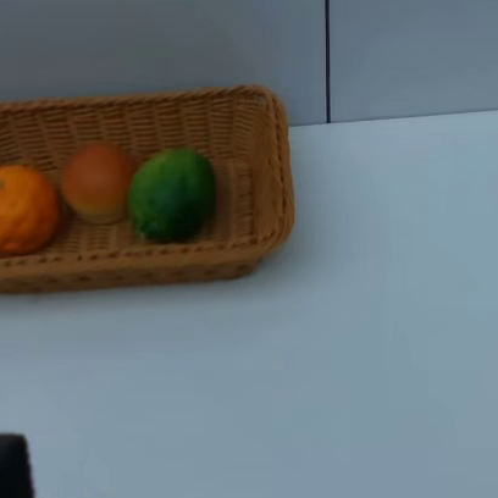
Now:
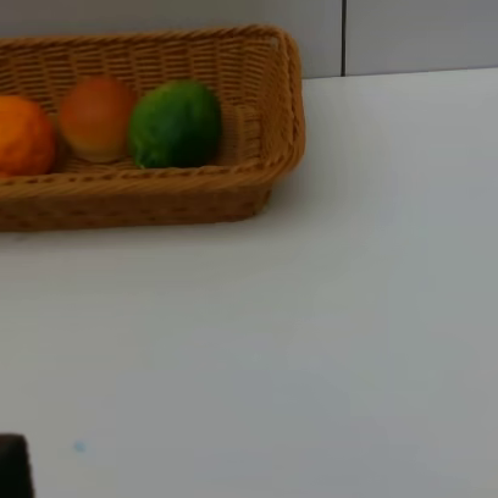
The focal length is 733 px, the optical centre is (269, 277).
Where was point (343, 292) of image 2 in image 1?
[333, 352]
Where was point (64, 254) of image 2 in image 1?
[73, 317]
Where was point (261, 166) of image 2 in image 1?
[255, 241]
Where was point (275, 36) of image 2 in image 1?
[262, 96]
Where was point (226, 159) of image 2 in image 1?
[221, 219]
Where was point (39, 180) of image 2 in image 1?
[49, 258]
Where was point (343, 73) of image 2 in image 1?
[329, 120]
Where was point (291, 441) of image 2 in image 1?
out of view
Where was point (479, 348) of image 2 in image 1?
[457, 408]
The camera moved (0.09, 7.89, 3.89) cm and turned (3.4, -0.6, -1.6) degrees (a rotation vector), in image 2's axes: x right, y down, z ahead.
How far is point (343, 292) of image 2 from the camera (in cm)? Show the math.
Match in image 1: (333, 352)
Lens distortion: small
Corrected for the turn = (333, 352) rotated by (-3.4, 0.6, 1.6) degrees = (339, 398)
Parallax in y = 398 - 292 = 106 px
Pixels from centre = 398 - 277 = 121 px
Depth = (focal length * move down - pixels from centre * move ahead) / parallax = (733 * 7.89 - 121 * 3.89) / 106 = (5783.37 - 470.69) / 106 = 5312.68 / 106 = 50.1 cm
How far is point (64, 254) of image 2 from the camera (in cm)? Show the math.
Match in image 1: (73, 317)
Lens distortion: small
Corrected for the turn = (73, 317) rotated by (-3.4, 0.6, 1.6) degrees = (79, 355)
Parallax in y = 355 - 254 = 101 px
Pixels from centre = 355 - 277 = 78 px
Depth = (focal length * move down - pixels from centre * move ahead) / parallax = (733 * 7.89 - 78 * 3.89) / 101 = (5783.37 - 303.42) / 101 = 5479.95 / 101 = 54.3 cm
